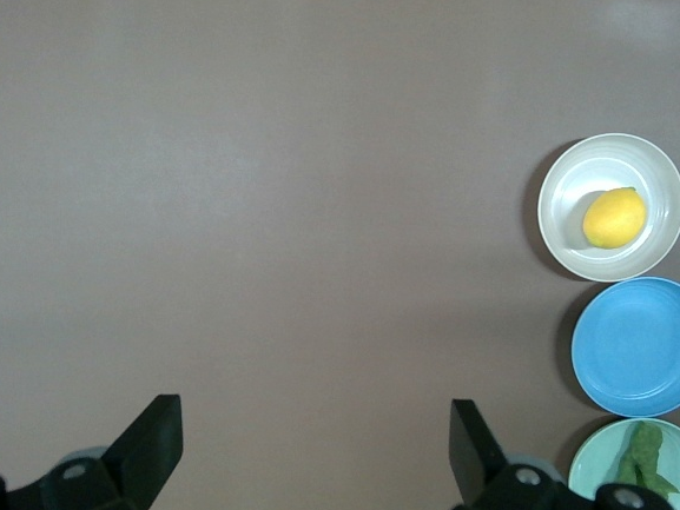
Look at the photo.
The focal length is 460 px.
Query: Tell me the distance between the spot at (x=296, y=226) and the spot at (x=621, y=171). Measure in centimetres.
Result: 44.5 cm
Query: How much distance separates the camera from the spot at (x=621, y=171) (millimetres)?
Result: 604 mm
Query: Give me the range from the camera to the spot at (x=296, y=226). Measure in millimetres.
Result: 622 mm
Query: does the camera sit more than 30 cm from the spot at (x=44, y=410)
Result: yes
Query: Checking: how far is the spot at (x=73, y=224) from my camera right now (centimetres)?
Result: 62.2 cm
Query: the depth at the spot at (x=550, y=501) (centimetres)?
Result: 9.8 cm
